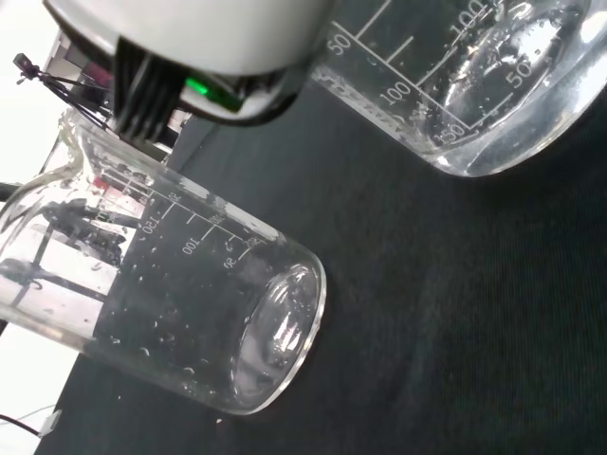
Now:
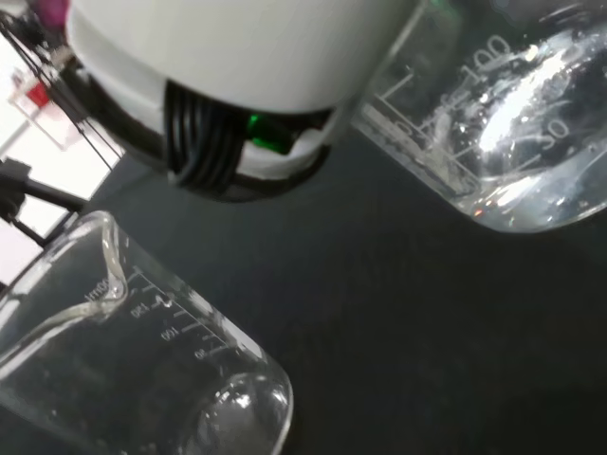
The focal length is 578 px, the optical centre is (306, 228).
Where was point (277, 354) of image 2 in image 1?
[307, 244]
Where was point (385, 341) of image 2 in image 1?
[406, 182]
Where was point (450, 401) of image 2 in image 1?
[477, 203]
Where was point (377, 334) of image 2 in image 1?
[397, 180]
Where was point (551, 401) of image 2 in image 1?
[588, 148]
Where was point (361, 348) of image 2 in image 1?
[383, 200]
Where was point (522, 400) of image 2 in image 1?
[554, 163]
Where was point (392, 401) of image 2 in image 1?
[418, 231]
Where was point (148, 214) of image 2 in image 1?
hidden
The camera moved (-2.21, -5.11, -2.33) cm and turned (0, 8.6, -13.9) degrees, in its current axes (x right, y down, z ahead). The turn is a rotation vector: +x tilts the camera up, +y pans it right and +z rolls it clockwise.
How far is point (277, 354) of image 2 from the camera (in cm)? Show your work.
Match in image 1: (307, 244)
Lens distortion: small
Corrected for the turn = (307, 244) rotated by (0, -8.6, 13.9) degrees = (217, 233)
Shift in y = 233 - 354 = -121 px
Pixels from centre = 233 - 228 = 5 px
Depth = (focal length * move down - pixels from centre * move ahead) / shift = (578 * (-5.11) - 5 * (-2.33)) / (-121) = (-2953.58 - (-11.65)) / (-121) = -2941.93 / (-121) = 24.3 cm
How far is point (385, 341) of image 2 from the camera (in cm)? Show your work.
Match in image 1: (406, 182)
Lens distortion: small
Corrected for the turn = (406, 182) rotated by (0, -8.6, 13.9) degrees = (327, 197)
Shift in y = 197 - 341 = -144 px
Pixels from centre = 197 - 228 = -31 px
Depth = (focal length * move down - pixels from centre * move ahead) / shift = (578 * (-5.11) - (-31) * (-2.33)) / (-144) = (-2953.58 - 72.23) / (-144) = -3025.81 / (-144) = 21.0 cm
